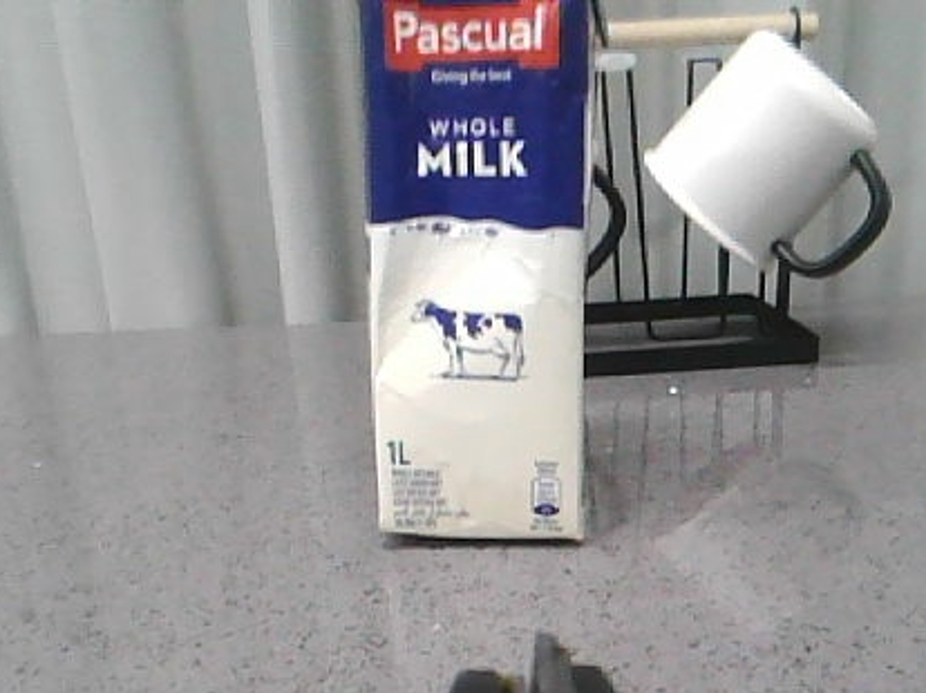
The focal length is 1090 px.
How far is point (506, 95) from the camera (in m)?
0.342
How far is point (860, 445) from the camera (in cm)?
48.3
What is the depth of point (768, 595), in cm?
35.3
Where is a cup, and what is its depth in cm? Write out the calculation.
Position in the image: (775, 135)
Endpoints: (700, 95), (868, 242)
Apparent span = sqrt((868 - 700)**2 + (242 - 95)**2) = 223 px
Real span ~ 11.4 cm
Distance from the camera = focal length * real span / apparent span = 1090 * 11.4 / 223 = 55.7 cm
